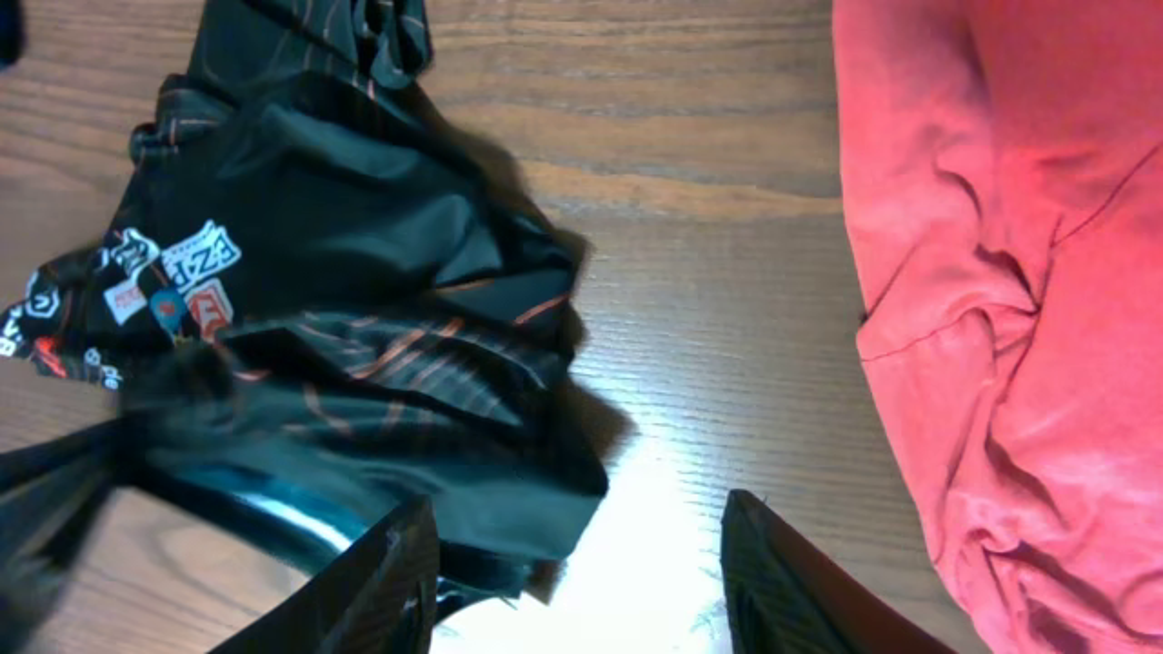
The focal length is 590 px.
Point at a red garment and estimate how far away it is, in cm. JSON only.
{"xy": [1003, 91], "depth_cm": 22.0}
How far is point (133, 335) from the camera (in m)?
0.294
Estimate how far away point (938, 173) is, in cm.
23.5
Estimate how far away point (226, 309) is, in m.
0.270
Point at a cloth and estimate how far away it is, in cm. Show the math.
Location: (313, 300)
Opposite edges: (109, 446), (512, 209)
Size in pixels = √((512 − 109)² + (446 − 209)²) = 468 px
Physical size ≈ 20.2 cm
Distance from the camera = focal length × physical size / size in pixels = 590 × 20.2 / 468 = 25.5 cm
